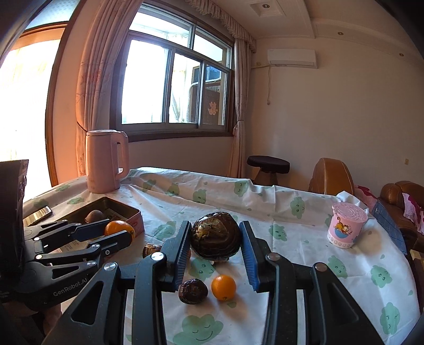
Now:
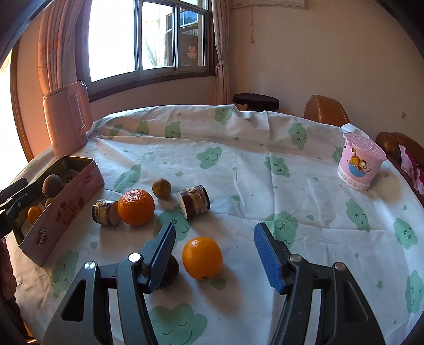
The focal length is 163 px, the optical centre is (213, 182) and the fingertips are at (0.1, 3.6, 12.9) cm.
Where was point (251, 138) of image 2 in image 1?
[261, 209]
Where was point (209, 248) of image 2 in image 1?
[228, 280]
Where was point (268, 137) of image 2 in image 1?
[274, 209]
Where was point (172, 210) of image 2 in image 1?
[202, 258]
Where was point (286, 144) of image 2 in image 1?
[287, 215]
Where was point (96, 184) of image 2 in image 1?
[139, 230]
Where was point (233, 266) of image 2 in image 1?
[242, 294]
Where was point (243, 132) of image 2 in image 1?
[255, 205]
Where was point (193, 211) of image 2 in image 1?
[218, 260]
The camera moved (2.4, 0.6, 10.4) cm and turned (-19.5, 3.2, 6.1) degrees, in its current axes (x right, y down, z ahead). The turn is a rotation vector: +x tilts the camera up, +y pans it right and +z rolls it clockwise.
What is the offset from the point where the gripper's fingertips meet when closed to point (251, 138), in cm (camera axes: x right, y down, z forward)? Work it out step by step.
Same point in image 1: (261, 209)
Lens distortion: too large to triangulate
Estimated depth ≈ 32.8 cm
Right of the camera ≈ 8.0 cm
Down from the camera ≈ -9.3 cm
From the fingertips = (right, down, depth) - fingertips = (8.0, -9.3, 32.8) - (0.1, 3.6, 12.9) = (7.9, -12.9, 19.9) cm
Between the fingers? no
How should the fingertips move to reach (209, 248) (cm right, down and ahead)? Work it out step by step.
Same point in image 1: (228, 280)
Lens distortion: too large to triangulate
Estimated depth ≈ 12.8 cm
Right of the camera ≈ -0.4 cm
Down from the camera ≈ 5.4 cm
From the fingertips = (right, down, depth) - fingertips = (-0.4, 5.4, 12.8) - (0.1, 3.6, 12.9) = (-0.5, 1.8, -0.1) cm
Between the fingers? maybe
